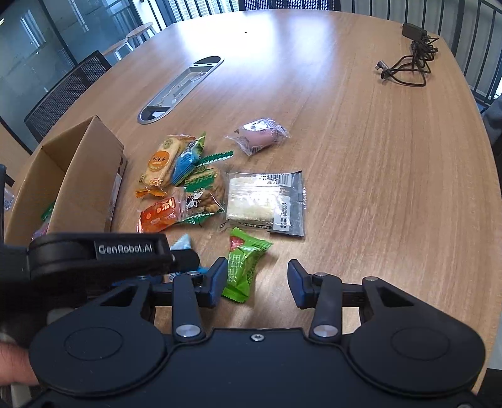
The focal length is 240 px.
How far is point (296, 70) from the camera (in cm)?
37.1
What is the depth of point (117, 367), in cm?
3.7
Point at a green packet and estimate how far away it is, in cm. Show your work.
Location: (246, 248)
Opposite edges: (225, 296), (252, 236)
Span in pixels = √((252 - 225)² + (296 - 236)²) = 66 px
Real span ≈ 5.9 cm
Depth = focal length × real span / span in pixels = 240 × 5.9 / 66 = 21.5 cm
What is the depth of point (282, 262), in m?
0.212
